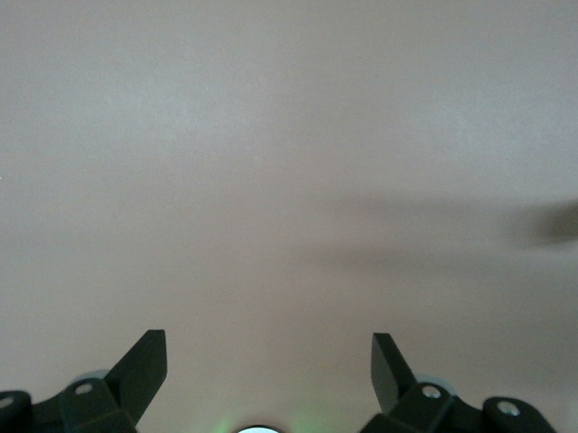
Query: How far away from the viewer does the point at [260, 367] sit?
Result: 67.1 centimetres
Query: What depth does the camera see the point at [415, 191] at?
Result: 61.3 centimetres
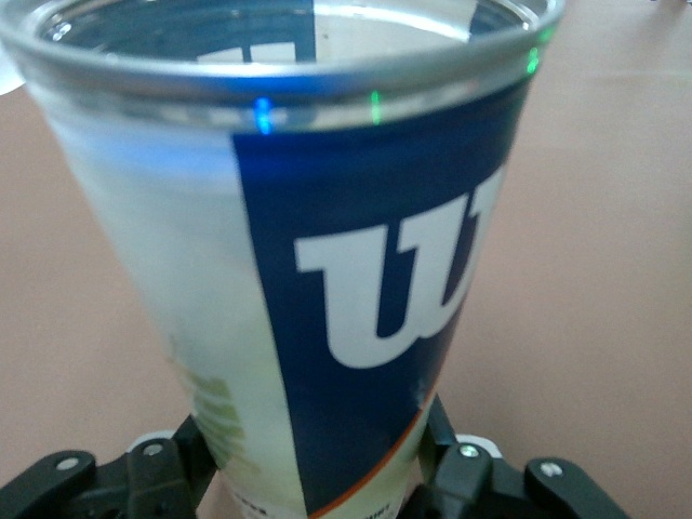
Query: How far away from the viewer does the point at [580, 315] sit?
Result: 28.5 centimetres
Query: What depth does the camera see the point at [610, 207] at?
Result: 37.5 centimetres
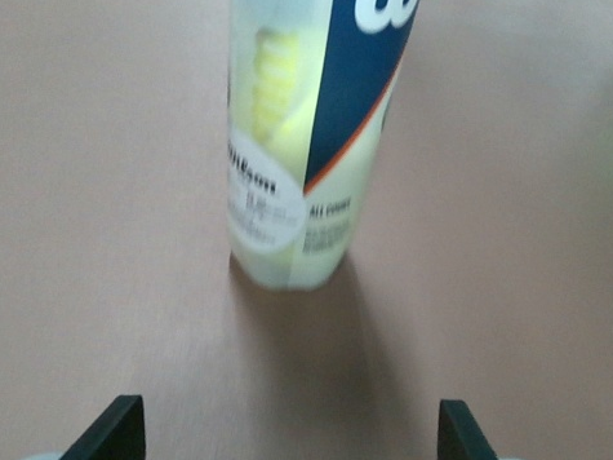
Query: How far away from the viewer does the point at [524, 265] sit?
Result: 32.8 centimetres
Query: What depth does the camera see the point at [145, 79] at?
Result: 42.1 centimetres
